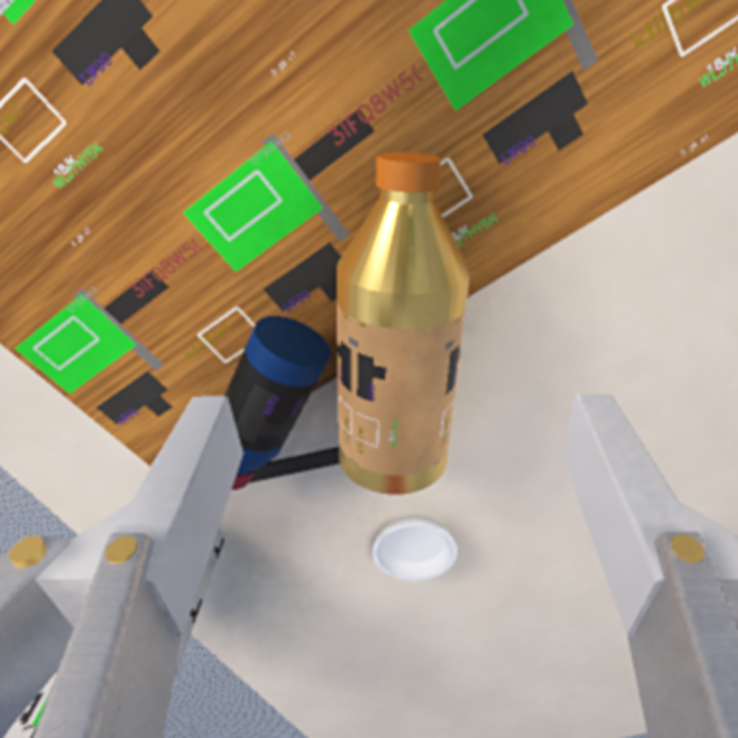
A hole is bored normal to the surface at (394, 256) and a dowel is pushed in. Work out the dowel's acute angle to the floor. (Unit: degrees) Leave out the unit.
57
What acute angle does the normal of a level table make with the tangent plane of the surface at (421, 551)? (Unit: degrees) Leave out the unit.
89
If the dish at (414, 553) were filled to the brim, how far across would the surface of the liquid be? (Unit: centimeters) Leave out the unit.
6.0
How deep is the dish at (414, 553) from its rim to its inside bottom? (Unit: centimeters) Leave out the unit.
1.1
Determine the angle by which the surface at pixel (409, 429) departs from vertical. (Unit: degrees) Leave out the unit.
78
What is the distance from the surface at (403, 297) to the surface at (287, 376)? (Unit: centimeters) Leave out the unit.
8.8
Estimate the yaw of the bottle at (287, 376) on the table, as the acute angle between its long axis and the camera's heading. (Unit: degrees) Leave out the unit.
22
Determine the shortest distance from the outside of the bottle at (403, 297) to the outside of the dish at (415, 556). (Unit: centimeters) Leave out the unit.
8.5
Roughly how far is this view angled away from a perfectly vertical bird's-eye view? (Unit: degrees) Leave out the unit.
32
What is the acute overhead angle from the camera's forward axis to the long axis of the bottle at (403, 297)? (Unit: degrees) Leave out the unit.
3
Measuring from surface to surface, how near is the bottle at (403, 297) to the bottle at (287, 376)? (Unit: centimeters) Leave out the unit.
0.6
